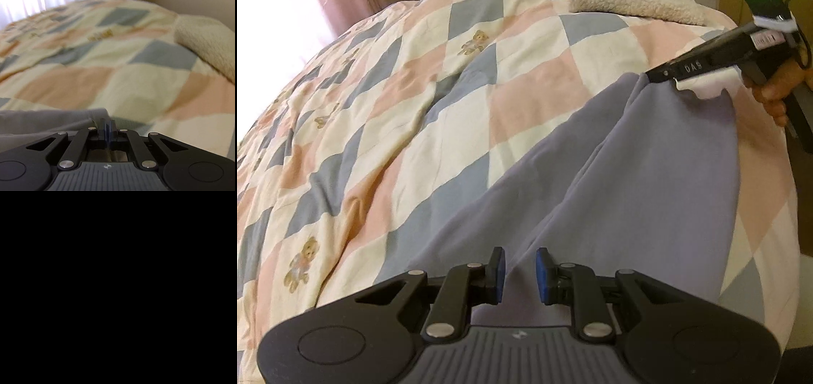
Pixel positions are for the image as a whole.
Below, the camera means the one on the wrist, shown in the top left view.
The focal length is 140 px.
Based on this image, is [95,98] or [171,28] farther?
[171,28]

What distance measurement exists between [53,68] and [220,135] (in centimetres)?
33.6

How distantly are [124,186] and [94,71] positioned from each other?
265 mm

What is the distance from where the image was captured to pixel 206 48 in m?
0.265

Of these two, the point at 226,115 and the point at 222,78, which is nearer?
the point at 226,115

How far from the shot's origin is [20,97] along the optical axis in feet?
0.721

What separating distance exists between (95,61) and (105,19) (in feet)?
0.816

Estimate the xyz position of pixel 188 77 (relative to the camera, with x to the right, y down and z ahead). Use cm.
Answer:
(14.3, -3.6, 25.4)

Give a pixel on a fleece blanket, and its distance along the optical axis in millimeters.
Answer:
(220, 49), 234 millimeters

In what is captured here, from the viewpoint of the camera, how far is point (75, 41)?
40.2cm

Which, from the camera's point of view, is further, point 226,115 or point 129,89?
point 129,89

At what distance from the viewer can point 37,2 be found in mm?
1229

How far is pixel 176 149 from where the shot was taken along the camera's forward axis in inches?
2.94

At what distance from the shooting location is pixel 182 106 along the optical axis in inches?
8.57

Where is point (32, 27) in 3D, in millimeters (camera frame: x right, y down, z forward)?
(-468, -382, 606)

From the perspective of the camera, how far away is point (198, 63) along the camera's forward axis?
0.927ft

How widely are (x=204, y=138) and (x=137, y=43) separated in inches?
10.84

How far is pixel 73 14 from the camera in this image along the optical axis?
2.374 feet
